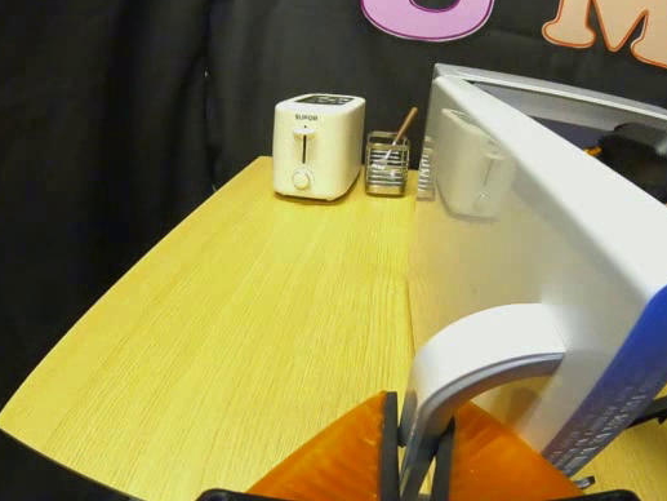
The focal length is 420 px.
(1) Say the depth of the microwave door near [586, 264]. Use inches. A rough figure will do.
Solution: Around 3in
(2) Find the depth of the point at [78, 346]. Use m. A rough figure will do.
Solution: Around 0.31m
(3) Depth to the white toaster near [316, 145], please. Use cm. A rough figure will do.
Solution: Around 58cm
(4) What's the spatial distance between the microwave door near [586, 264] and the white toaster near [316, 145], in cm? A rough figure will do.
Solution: Around 53cm
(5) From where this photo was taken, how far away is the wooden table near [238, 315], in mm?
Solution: Around 377mm
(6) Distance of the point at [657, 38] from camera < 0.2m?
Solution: No
